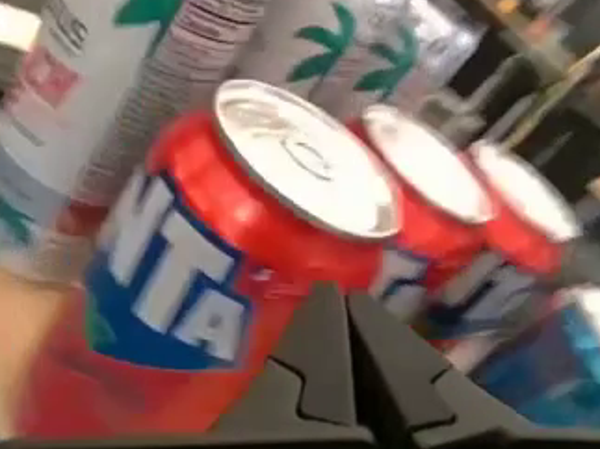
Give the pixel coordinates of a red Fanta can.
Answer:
(223, 258)
